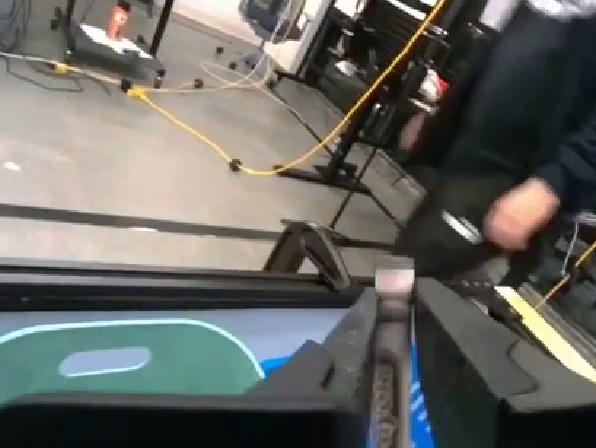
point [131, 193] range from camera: 2.00 m
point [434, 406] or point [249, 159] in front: point [434, 406]
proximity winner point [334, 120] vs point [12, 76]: point [12, 76]
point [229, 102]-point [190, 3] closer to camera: point [229, 102]
